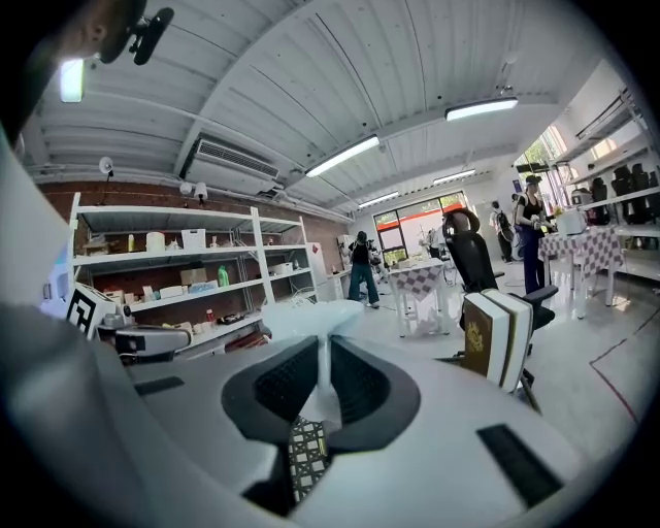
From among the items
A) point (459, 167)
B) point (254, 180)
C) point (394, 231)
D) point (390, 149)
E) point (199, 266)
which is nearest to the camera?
point (199, 266)

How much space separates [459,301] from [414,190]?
12.051 ft

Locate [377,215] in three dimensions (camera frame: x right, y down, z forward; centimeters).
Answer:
(172.1, -156.8, 518.2)

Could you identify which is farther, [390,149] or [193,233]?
[390,149]

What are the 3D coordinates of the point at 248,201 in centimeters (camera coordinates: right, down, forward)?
(-148.3, -107.3, 258.1)

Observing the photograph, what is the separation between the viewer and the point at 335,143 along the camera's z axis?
2169mm

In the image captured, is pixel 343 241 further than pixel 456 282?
Yes

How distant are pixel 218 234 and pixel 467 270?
277.7 centimetres

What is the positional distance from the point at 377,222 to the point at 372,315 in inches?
143.31

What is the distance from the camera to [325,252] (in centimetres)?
442.1

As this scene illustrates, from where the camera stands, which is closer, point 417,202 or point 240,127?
point 240,127

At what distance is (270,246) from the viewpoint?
208.6cm

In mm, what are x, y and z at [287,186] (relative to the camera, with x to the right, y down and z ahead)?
(-831, -1480, 2896)

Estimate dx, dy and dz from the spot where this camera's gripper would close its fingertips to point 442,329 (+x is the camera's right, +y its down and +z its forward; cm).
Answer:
(127.4, 72.0, 130.8)

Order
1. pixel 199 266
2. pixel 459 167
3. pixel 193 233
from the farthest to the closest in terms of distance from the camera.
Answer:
pixel 459 167
pixel 199 266
pixel 193 233

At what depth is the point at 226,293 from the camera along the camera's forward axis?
6.545ft

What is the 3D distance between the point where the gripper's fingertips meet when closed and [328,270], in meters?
4.276

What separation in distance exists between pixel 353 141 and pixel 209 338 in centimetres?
324.1

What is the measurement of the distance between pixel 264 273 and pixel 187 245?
948mm

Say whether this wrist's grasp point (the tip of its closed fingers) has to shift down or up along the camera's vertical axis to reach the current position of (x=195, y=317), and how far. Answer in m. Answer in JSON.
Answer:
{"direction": "down", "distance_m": 0.678}

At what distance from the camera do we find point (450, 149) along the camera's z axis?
239.1 centimetres

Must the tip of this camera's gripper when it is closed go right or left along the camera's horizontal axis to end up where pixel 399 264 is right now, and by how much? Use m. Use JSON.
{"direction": "right", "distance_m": 0.870}

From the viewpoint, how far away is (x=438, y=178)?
3236 millimetres

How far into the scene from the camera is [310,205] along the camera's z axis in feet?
11.714

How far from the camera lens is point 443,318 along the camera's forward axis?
1.391 m

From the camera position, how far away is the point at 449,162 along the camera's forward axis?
2.769m

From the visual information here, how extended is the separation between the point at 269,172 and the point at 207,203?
3.498ft
